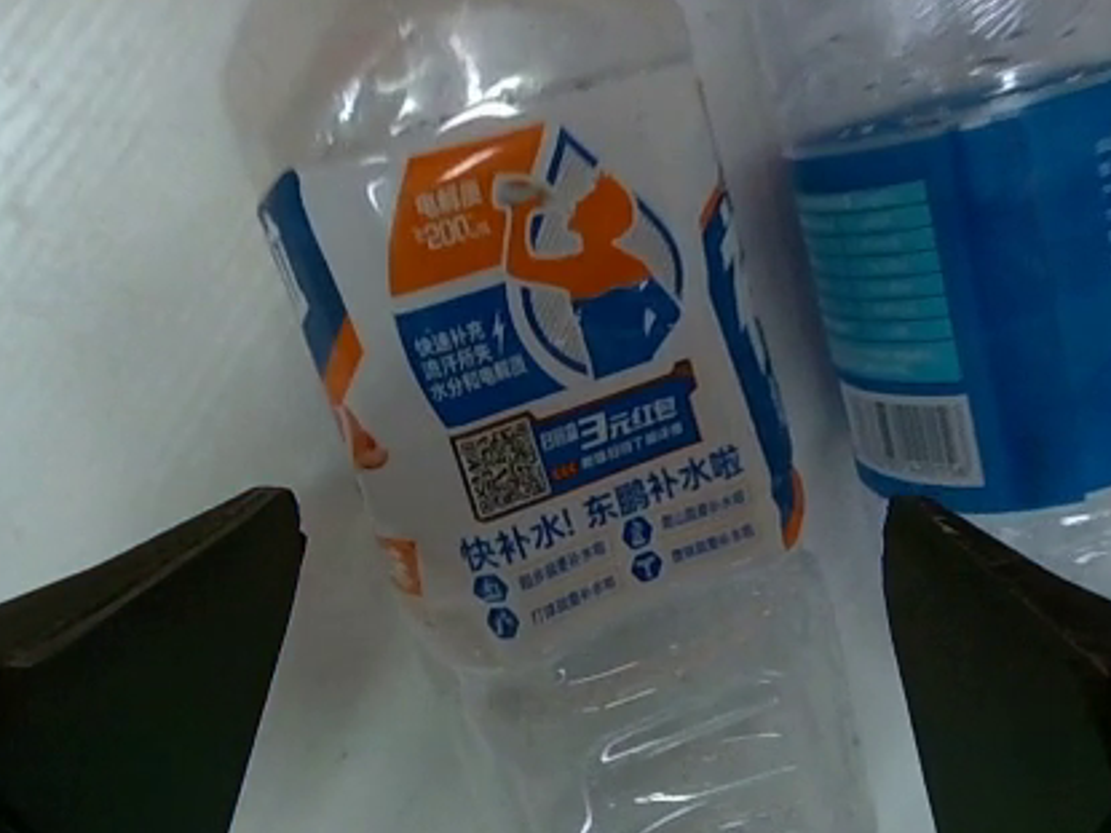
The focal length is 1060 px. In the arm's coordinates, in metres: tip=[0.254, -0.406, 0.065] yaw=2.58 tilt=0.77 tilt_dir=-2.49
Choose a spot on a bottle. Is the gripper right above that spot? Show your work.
Bottle: at (467, 95)
Where the gripper would land: (584, 516)
Offset right in the image ≈ -0.017 m
Offset up in the image ≈ 0.057 m
Image right, in the arm's axes = (cos(yaw), sin(yaw)) = (cos(2.58), sin(2.58)) = (-0.846, 0.533)
Image up, in the arm's axes = (-sin(yaw), cos(yaw)) = (-0.533, -0.846)
Move = offset right × image right + offset up × image up = -0.017 × (-0.846, 0.533) + 0.057 × (-0.533, -0.846) = (-0.016, -0.057) m
Goal = tip + move = (0.254, -0.406) + (-0.016, -0.057) = (0.238, -0.463) m
Distance to move = √((-0.016)² + (-0.057)²) = 0.059 m
Lined up (within 0.02 m)? 0.059 ≥ 0.02, so no
